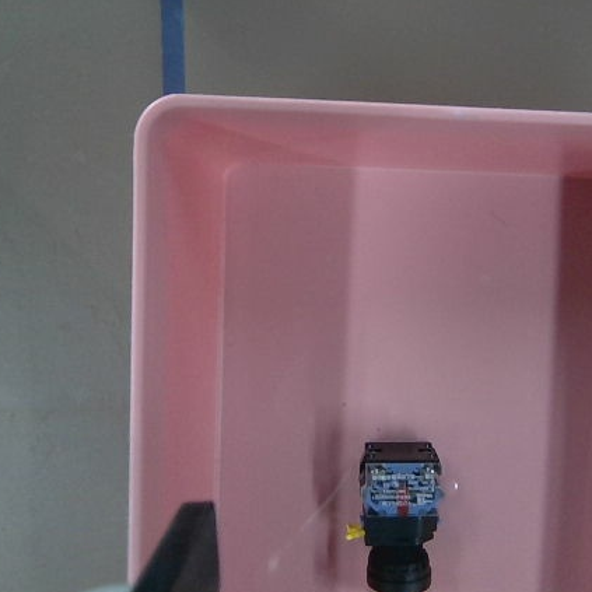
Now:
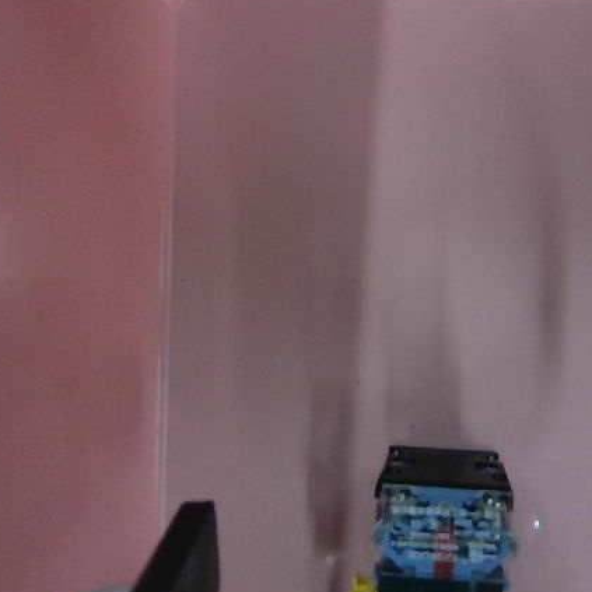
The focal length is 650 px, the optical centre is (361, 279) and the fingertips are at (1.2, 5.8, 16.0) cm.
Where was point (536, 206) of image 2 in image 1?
[447, 294]
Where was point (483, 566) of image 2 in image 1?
[425, 506]
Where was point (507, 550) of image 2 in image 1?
[438, 497]
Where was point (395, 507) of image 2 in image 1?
[373, 476]
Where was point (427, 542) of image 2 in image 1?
[392, 495]
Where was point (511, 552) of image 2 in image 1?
[441, 498]
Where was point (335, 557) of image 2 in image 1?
[332, 516]
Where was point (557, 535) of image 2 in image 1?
[468, 489]
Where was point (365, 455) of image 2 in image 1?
[350, 450]
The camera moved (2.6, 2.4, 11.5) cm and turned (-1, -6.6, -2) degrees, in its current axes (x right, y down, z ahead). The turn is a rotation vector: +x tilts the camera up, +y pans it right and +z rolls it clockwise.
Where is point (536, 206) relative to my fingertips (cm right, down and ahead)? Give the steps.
Match in image 1: (447, 294)
Lens distortion: small
With the camera's turn undone = (447, 294) rotated by (1, 6.6, 2) degrees = (524, 287)
Shift in y = 287 - 206 = 81 px
Pixels from centre = 287 - 279 = 8 px
Depth = (focal length * move down - pixels from centre * move ahead) / shift = (650 * 2.4 - 8 * 11.5) / 81 = (1560 - 92) / 81 = 1468 / 81 = 18.1 cm
Right of the camera = (x - centre x) * depth / focal length = (536 - 361) * 18.1 / 650 = 4.9 cm
Down from the camera = (y - centre y) * depth / focal length = (206 - 279) * 18.1 / 650 = -2.0 cm
From the fingertips = (right, down, depth) - fingertips = (4.9, -2.0, 18.1) - (1.2, 5.8, 16.0) = (3.7, -7.8, 2.1) cm
Between the fingers? no
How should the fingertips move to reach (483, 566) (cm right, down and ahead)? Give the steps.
Match in image 1: (425, 506)
Lens distortion: small
With the camera's turn undone = (425, 506) rotated by (1, 6.6, 2) degrees = (493, 501)
Shift in y = 501 - 566 = -65 px
Pixels from centre = 501 - 279 = 222 px
Depth = (focal length * move down - pixels from centre * move ahead) / shift = (650 * 2.4 - 222 * 11.5) / (-65) = (1560 - 2553) / (-65) = -993 / (-65) = 15.3 cm
Right of the camera = (x - centre x) * depth / focal length = (483 - 361) * 15.3 / 650 = 2.9 cm
Down from the camera = (y - centre y) * depth / focal length = (566 - 279) * 15.3 / 650 = 6.8 cm
From the fingertips = (right, down, depth) - fingertips = (2.9, 6.8, 15.3) - (1.2, 5.8, 16.0) = (1.7, 1.0, -0.7) cm
Between the fingers? yes
